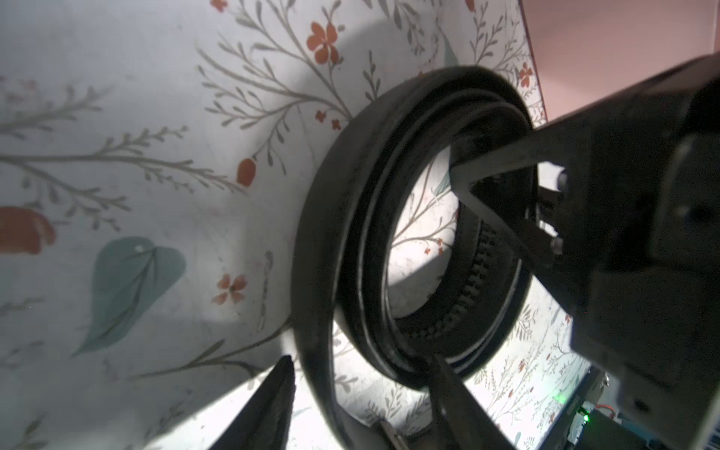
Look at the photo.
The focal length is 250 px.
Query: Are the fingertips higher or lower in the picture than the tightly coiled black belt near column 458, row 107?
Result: lower
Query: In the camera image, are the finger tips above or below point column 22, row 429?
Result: above
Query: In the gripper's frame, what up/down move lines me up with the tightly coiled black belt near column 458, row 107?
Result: 8.2 centimetres up
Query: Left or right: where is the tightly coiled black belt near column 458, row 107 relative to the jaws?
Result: right
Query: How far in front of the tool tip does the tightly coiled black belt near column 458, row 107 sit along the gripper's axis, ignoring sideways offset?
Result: 3.5 centimetres
